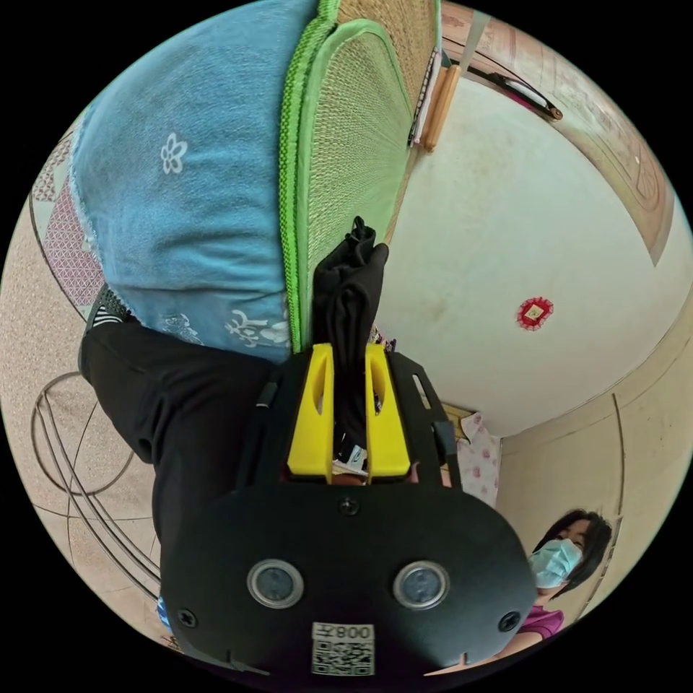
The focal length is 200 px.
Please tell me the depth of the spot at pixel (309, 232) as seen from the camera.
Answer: around 24.9 cm
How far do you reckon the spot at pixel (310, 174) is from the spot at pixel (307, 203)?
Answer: around 3.8 cm
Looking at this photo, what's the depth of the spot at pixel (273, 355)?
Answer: around 47.1 cm
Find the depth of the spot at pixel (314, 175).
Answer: around 19.0 cm
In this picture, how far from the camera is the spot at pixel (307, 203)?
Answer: around 21.3 cm
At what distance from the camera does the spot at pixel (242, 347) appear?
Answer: around 45.5 cm
